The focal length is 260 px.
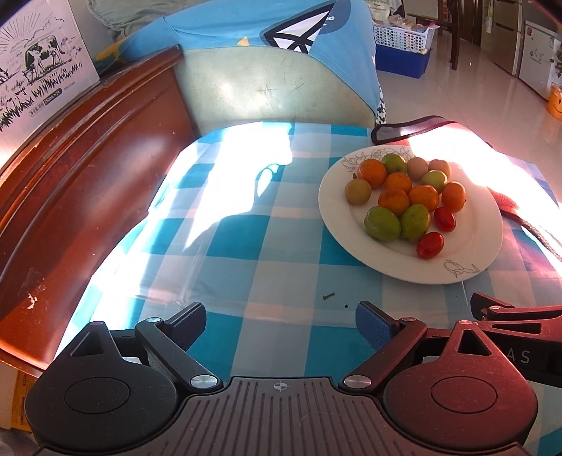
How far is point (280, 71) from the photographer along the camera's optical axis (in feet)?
1.079

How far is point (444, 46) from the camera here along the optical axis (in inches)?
72.72

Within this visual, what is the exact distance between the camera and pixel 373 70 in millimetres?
307

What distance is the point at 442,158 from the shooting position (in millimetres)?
280

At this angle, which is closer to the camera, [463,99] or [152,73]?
[152,73]

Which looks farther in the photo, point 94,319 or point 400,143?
point 400,143

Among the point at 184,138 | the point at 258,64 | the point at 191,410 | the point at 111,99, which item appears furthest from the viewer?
the point at 184,138

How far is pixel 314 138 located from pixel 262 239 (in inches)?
7.70

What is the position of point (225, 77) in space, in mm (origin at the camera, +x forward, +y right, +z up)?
(350, -90, 261)

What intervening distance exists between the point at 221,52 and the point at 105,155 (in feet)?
0.755

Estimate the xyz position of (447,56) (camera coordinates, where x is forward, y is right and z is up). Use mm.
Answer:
(1660, 1587, 1785)

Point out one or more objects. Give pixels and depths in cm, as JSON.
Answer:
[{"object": "white plate", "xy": [467, 253], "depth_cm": 19.6}, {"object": "blue checked tablecloth", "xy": [246, 246], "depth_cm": 25.7}, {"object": "blue cover", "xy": [257, 29], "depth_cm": 27.6}]

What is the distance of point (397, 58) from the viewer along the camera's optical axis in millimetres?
1244

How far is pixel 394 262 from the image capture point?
0.672 ft

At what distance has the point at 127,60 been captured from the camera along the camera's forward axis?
0.328 meters

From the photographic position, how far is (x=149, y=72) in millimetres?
265

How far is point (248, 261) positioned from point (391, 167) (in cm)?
18.1

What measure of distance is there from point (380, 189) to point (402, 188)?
1.22 inches
